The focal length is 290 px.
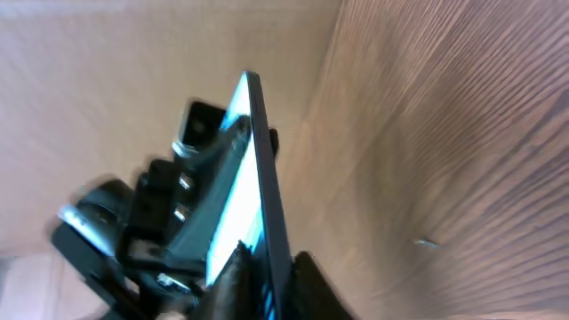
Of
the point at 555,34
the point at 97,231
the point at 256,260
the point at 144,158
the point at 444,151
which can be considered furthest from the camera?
the point at 144,158

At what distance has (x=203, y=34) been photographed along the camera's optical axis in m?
0.364

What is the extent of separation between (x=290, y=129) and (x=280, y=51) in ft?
0.660

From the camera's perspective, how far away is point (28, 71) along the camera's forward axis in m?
0.344

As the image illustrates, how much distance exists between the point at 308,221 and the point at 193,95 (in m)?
0.383

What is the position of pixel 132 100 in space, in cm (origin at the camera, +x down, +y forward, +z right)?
(-8.6, 42.1, -21.9)

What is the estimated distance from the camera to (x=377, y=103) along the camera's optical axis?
1.146ft

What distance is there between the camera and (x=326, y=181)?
1.741ft

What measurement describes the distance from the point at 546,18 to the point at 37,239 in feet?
3.295

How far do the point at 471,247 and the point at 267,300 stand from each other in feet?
0.868

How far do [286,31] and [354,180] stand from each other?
234 millimetres

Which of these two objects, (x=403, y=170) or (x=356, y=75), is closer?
(x=403, y=170)

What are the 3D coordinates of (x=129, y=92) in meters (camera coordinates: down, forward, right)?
(-0.093, 0.409, -0.218)

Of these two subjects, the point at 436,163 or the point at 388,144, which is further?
the point at 388,144

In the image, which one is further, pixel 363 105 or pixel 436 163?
pixel 363 105

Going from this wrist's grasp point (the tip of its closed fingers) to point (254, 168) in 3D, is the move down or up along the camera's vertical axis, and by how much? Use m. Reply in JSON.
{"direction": "up", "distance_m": 0.031}

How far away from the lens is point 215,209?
0.468ft

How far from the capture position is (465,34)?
228 mm

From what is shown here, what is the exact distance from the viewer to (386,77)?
0.325 m

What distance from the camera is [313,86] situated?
0.503 meters

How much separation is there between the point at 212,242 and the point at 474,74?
233 millimetres

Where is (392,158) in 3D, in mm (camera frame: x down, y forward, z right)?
(0, 344, 132)

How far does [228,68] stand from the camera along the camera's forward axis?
0.422m

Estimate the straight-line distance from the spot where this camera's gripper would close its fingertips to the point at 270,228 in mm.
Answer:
16

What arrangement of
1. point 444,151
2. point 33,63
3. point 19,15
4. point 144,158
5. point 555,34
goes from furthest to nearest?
point 144,158 > point 33,63 > point 19,15 > point 444,151 > point 555,34

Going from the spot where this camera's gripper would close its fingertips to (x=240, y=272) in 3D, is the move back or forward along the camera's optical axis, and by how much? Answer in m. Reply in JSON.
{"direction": "back", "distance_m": 0.022}

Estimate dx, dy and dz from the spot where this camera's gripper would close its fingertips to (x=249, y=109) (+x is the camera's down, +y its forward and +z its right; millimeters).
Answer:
(-57, 38, -15)
